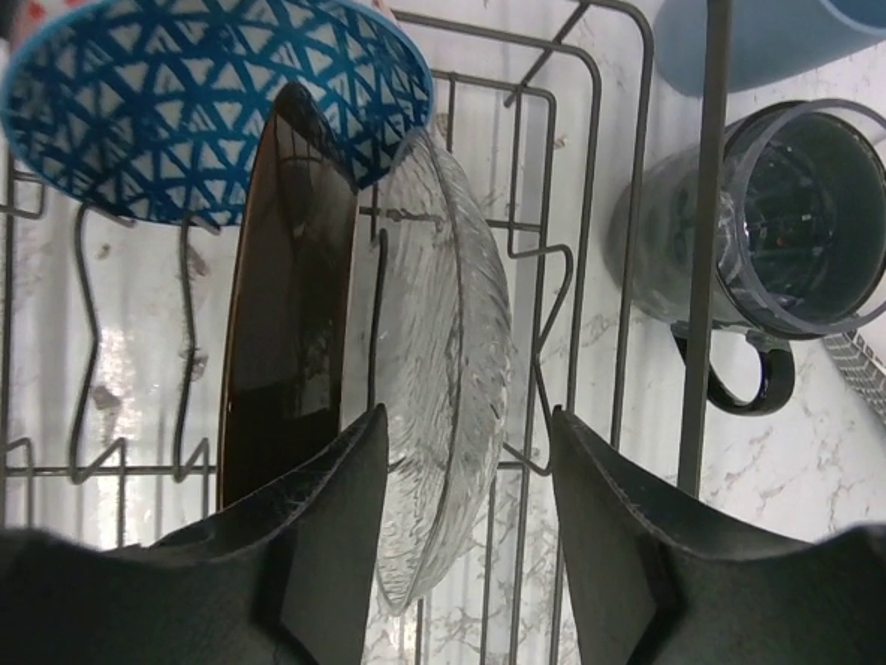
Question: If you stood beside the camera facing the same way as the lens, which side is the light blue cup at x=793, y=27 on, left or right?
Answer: Right

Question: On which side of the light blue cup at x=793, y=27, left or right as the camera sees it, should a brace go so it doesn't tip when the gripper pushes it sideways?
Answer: Right

